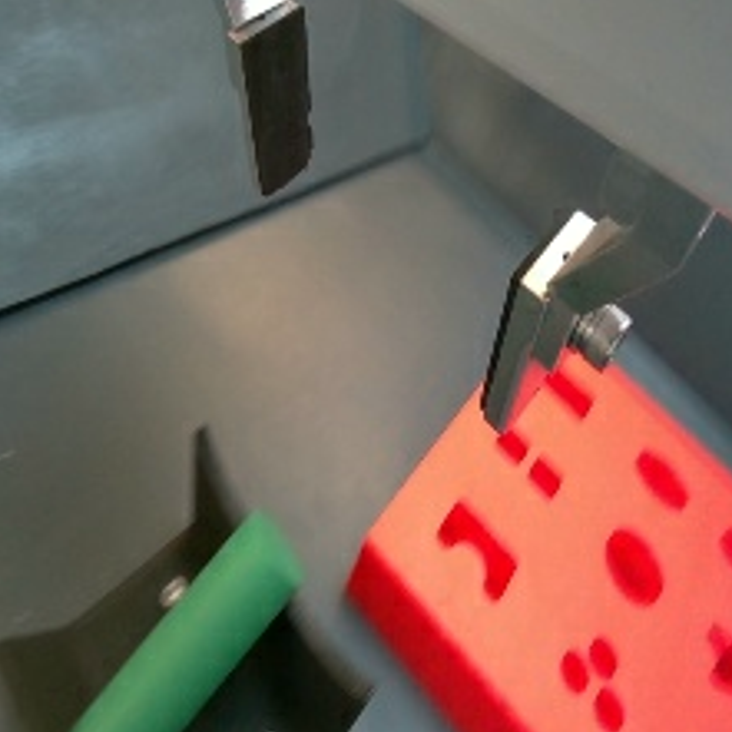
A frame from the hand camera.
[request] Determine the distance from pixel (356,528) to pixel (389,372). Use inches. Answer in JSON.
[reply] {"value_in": 4.2}
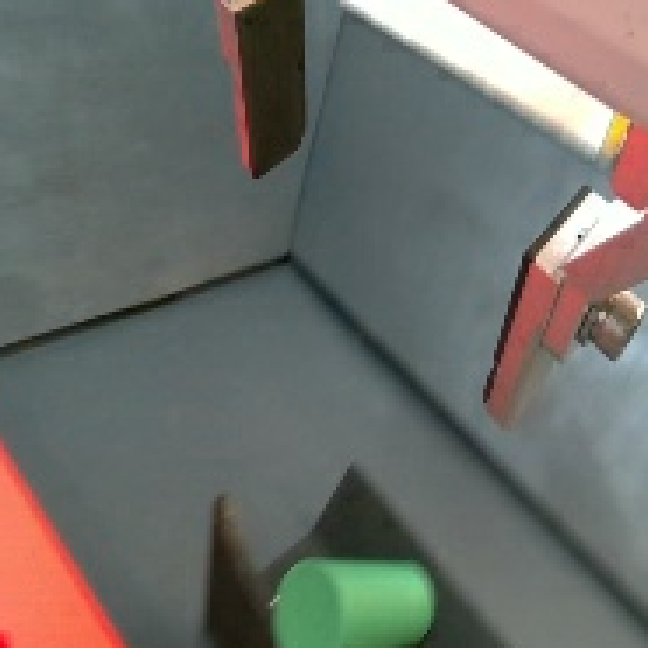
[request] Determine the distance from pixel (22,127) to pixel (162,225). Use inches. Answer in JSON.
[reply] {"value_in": 4.3}
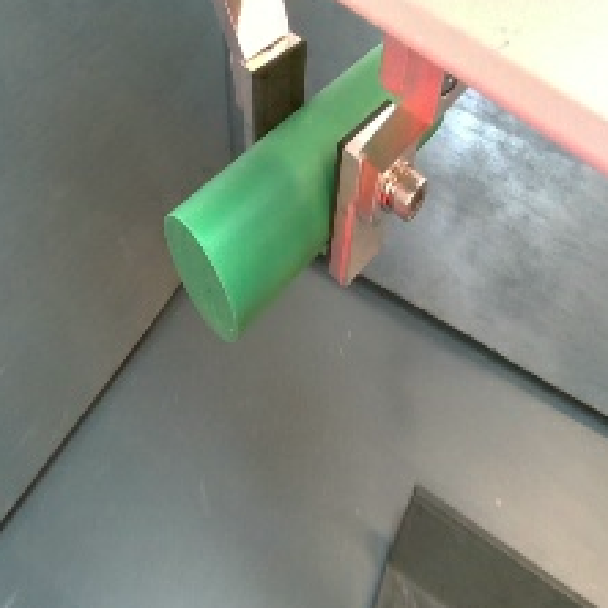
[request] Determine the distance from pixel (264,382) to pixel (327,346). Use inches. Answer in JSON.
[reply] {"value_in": 2.1}
